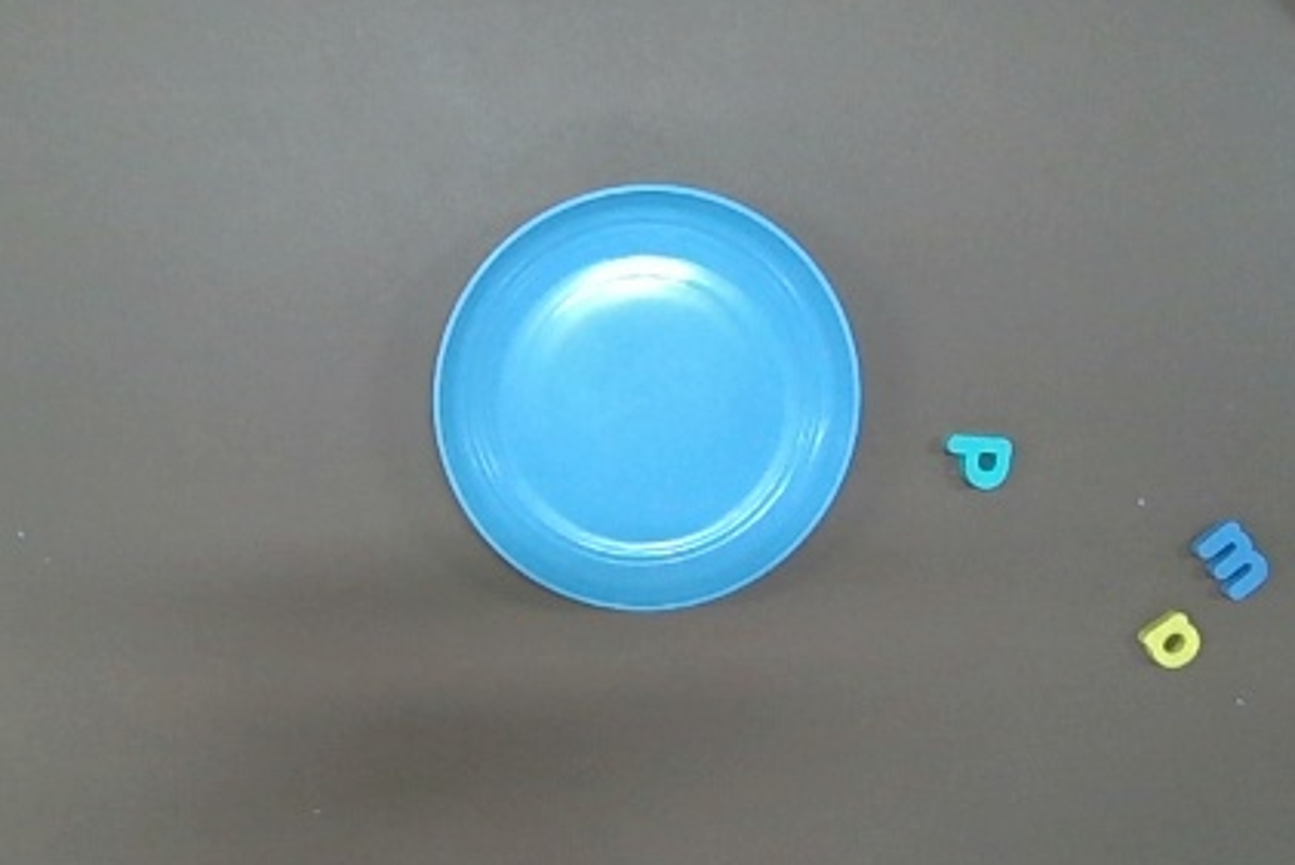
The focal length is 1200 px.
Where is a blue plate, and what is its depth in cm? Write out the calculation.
Position in the image: (650, 361)
Edge pixels: (435, 397), (859, 397)
Apparent size = 859 − 435 = 424 px
True size ≈ 19.6 cm
Distance from the camera = focal length × true size ÷ apparent size = 1200 × 19.6 ÷ 424 = 55.5 cm
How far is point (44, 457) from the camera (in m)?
0.577
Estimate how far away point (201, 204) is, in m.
0.558
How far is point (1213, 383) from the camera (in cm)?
57.6
